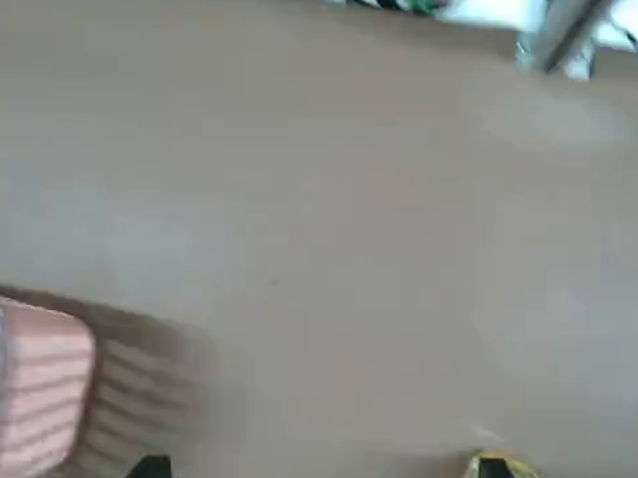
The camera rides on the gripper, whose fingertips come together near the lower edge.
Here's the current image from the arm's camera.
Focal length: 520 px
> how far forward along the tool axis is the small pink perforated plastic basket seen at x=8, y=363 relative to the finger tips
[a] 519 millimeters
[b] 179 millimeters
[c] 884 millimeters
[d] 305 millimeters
[b] 179 millimeters
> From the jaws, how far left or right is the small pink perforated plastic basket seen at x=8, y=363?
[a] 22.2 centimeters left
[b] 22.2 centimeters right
[a] 22.2 centimeters left
